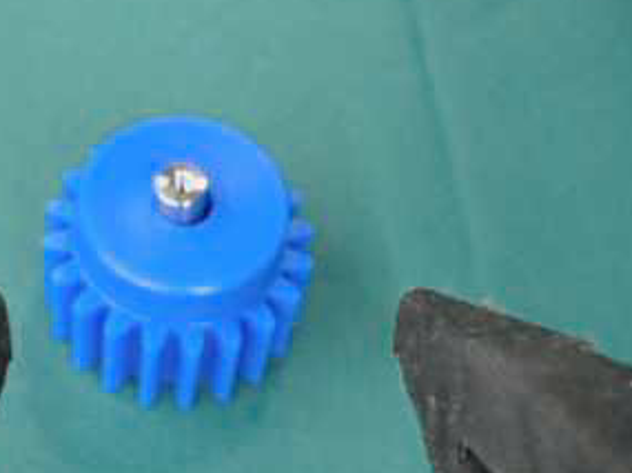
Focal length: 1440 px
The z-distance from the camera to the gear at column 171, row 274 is 31.9 cm.
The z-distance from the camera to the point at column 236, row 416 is 35.1 cm.
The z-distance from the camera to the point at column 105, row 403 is 34.7 cm.
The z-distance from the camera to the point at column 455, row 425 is 13.7 cm.
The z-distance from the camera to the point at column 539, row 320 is 37.9 cm.
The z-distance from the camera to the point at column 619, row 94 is 42.4 cm.
